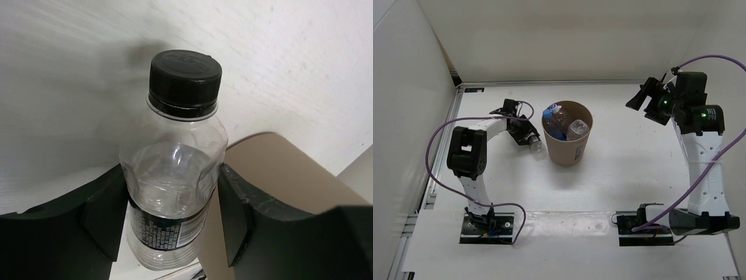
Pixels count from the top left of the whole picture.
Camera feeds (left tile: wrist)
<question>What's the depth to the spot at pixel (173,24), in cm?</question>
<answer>It's about 11.3 centimetres away.</answer>
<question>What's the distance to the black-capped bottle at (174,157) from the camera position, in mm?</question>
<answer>The black-capped bottle at (174,157) sits about 105 millimetres away.</answer>
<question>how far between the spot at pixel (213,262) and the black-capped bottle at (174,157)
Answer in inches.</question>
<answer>Roughly 5.8 inches.</answer>
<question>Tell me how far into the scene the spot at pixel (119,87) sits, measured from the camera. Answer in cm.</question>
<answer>That's 12.1 centimetres.</answer>
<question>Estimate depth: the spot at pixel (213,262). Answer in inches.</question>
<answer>8.2 inches.</answer>
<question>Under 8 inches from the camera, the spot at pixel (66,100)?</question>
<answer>Yes</answer>
